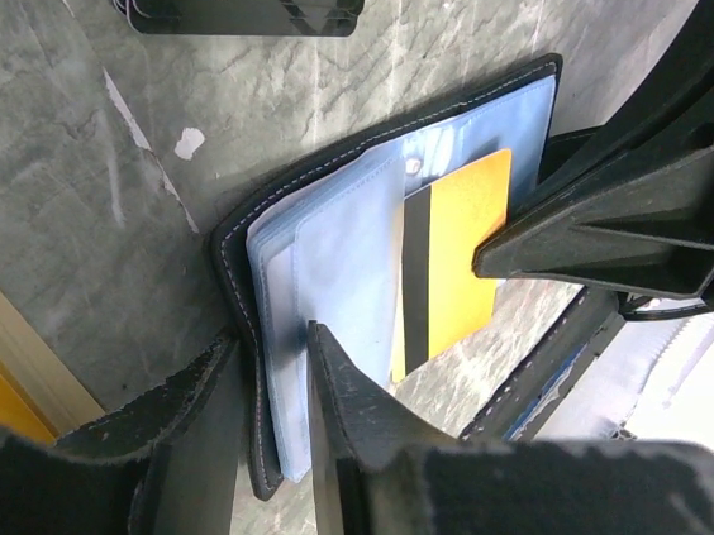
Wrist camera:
> camera to point (705, 386) longer than camera to point (508, 173)? (yes/no)
Yes
> I'm checking: point (44, 514) further than 3 inches from the camera? (yes/no)
No
> In terms of distance to the camera, which is greater: point (155, 189) or point (324, 128)? Reply in plain English.
Point (324, 128) is further away.
